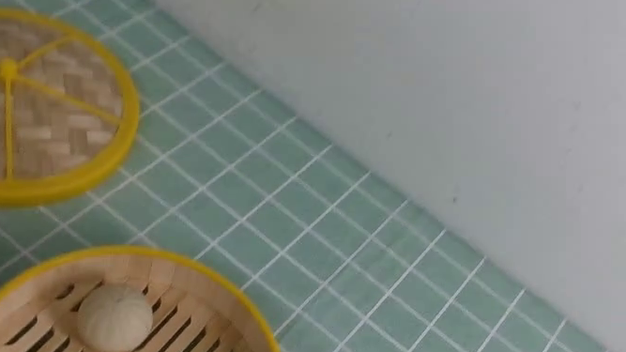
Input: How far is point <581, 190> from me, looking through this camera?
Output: Estimated at 73.6 cm.
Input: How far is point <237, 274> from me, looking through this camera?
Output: Estimated at 75.4 cm.
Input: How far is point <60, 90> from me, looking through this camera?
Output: Estimated at 80.2 cm.
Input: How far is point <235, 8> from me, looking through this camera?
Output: Estimated at 89.0 cm.
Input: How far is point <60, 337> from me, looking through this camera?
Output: Estimated at 63.9 cm.
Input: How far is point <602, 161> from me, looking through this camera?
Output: Estimated at 70.8 cm.
